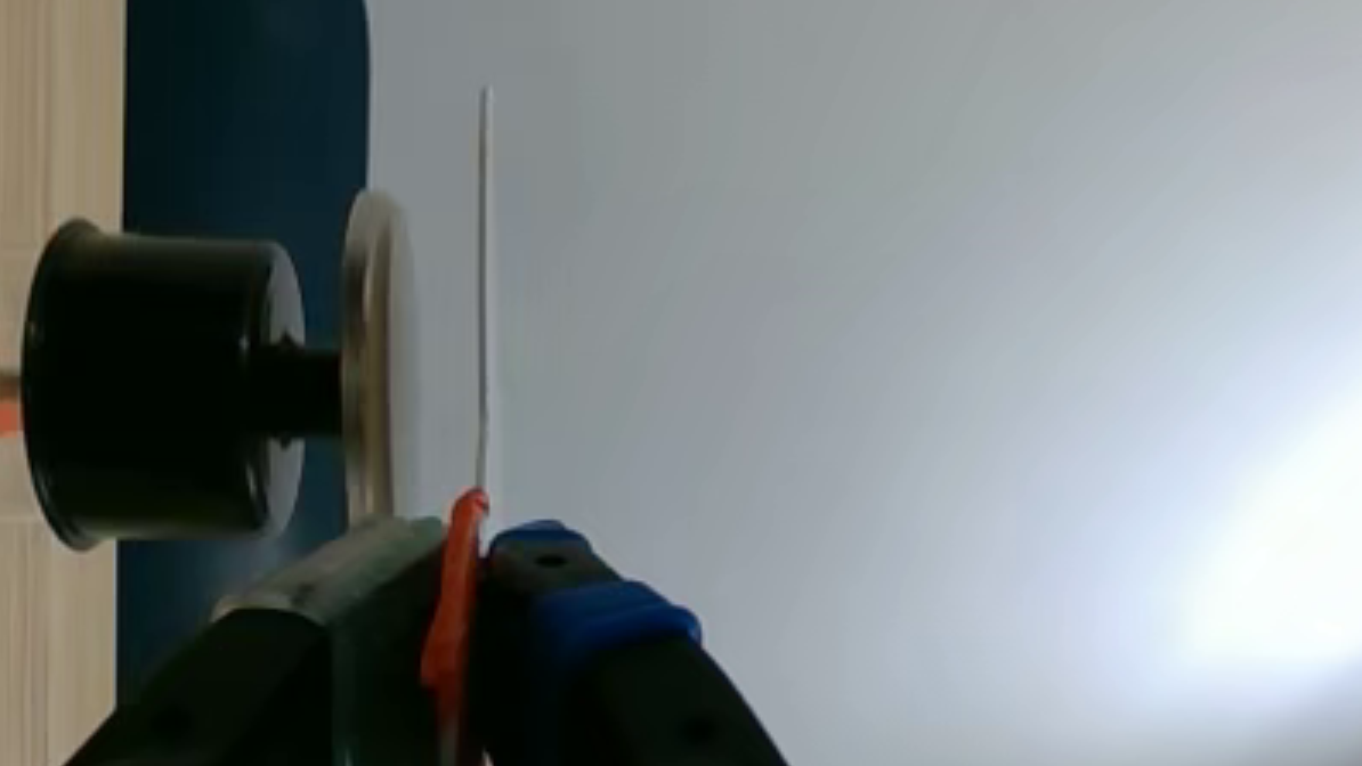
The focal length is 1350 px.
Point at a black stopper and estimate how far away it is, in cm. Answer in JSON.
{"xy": [179, 388], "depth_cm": 14.8}
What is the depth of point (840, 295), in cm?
125.1
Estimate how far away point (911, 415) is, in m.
1.396
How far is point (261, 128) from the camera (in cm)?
60.4
